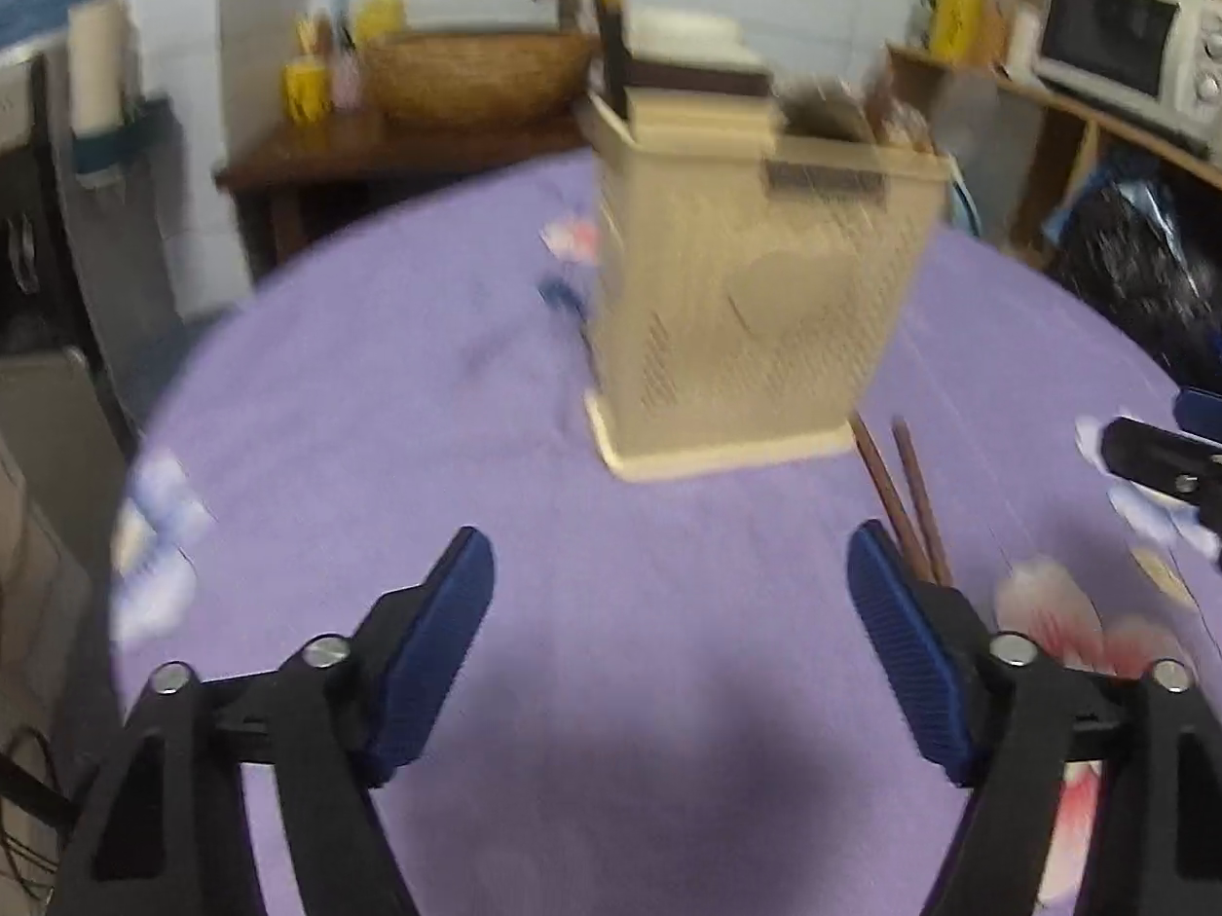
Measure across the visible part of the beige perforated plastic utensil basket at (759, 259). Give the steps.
Actual size ≈ 17.3 cm
Opposite edges: (766, 102), (770, 462)
Size in the image = √((770 - 766)² + (462 - 102)²) = 360 px
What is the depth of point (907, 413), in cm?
34.0
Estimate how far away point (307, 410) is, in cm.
27.6
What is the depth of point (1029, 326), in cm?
45.6
